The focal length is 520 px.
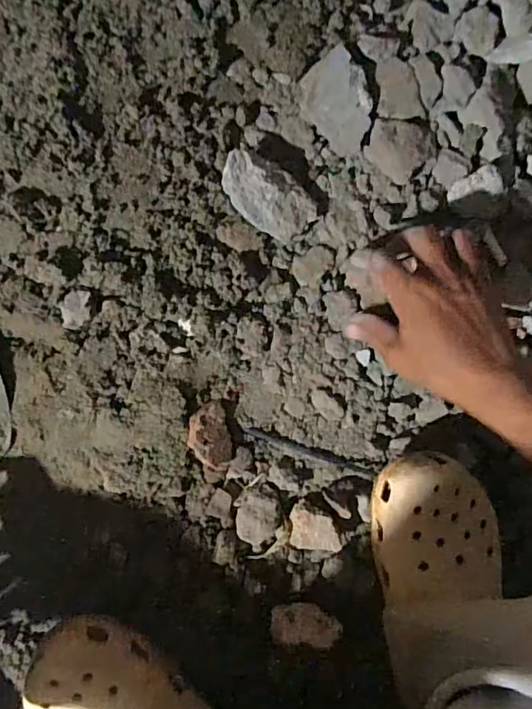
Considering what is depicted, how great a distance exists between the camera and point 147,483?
441 mm

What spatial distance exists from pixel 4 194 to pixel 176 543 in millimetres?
317

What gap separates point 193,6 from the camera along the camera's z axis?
0.410m

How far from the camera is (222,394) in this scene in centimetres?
44.9

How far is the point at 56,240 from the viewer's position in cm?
42.2

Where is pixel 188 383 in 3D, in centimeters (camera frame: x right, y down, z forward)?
(-6.5, 2.4, 44.1)

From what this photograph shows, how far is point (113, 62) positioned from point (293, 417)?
32.3 centimetres

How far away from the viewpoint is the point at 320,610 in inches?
18.14

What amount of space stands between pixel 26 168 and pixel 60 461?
23.6 centimetres

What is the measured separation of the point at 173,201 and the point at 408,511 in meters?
0.319

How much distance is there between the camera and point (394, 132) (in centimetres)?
45.2

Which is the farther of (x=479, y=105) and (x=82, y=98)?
(x=479, y=105)

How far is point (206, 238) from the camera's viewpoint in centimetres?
43.7

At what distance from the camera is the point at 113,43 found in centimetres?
40.9

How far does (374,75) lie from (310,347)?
23.7cm

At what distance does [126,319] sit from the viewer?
434 millimetres

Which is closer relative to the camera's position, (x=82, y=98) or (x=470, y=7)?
(x=82, y=98)

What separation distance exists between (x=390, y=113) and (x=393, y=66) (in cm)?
3.9

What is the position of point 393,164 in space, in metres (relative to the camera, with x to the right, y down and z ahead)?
(0.111, -0.165, 0.456)

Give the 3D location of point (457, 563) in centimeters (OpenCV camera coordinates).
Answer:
(15.8, 17.3, 42.8)

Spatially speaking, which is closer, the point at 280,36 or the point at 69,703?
the point at 69,703
